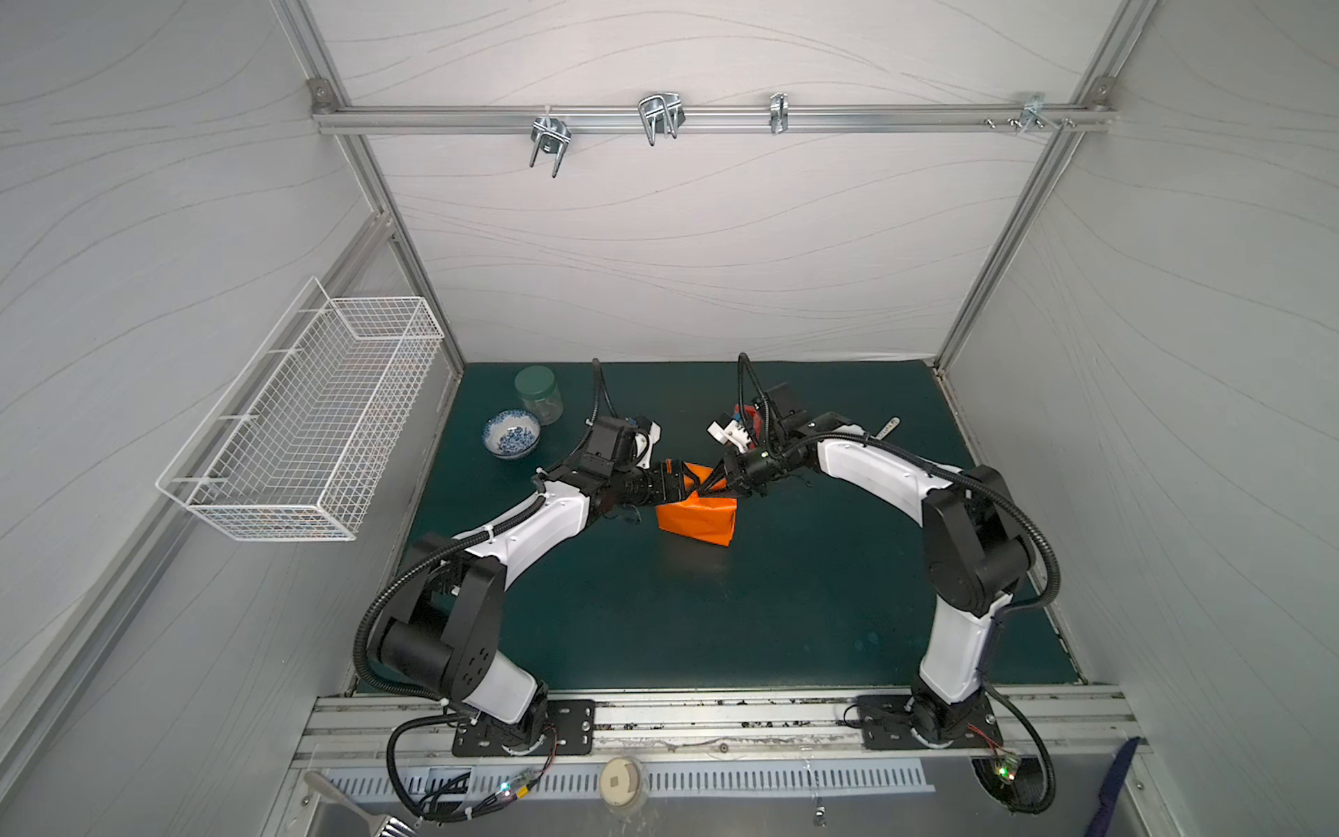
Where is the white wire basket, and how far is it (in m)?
(284, 450), 0.682 m
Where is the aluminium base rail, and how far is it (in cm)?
(337, 730), 76.0 cm
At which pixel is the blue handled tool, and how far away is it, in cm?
(1107, 795), 70.3 cm
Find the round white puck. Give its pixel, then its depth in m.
(620, 776), 0.620 m
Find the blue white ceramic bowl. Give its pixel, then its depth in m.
(511, 434), 1.095 m
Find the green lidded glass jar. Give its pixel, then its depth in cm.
(537, 386), 105.6 cm
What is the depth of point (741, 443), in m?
0.834
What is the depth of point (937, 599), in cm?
55.2
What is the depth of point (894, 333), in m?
1.216
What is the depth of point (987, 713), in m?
0.759
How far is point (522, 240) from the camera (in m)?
1.027
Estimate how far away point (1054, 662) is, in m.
0.826
